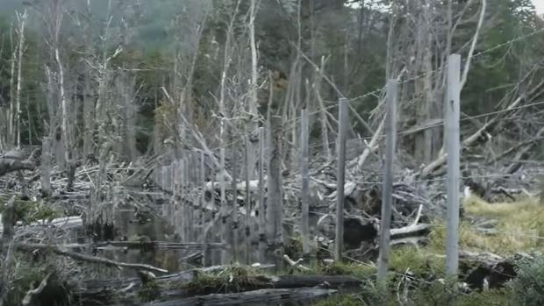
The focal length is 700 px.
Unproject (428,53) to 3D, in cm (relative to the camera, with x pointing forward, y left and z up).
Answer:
(2106, -468, 296)

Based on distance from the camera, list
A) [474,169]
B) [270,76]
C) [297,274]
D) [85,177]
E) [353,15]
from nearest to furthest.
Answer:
[297,274], [474,169], [85,177], [270,76], [353,15]

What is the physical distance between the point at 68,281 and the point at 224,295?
1.40 m

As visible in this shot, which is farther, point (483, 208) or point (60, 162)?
point (60, 162)

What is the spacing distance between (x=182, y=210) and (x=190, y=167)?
84.3 inches

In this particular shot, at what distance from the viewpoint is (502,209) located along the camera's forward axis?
11.1 metres

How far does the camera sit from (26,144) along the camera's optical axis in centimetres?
3584

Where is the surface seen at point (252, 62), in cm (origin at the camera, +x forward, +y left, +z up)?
(2367, 66, 304)

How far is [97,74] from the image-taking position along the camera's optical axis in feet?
49.4

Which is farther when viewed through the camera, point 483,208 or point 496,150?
point 496,150

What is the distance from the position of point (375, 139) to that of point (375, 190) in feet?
9.04

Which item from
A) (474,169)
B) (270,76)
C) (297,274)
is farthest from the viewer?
(270,76)

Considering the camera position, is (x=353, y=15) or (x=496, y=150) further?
(x=353, y=15)

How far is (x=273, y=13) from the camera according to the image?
30.0m

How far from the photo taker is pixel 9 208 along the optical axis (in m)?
5.61

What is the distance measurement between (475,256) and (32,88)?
31624 millimetres

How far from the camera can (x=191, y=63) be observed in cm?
2822

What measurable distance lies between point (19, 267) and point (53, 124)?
15.6m

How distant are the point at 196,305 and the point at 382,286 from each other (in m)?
1.80

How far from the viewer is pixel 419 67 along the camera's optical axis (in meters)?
22.1

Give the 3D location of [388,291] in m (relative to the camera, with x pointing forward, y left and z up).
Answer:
(5.45, -0.90, -1.07)

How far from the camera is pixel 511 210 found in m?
10.7

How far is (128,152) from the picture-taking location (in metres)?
34.0
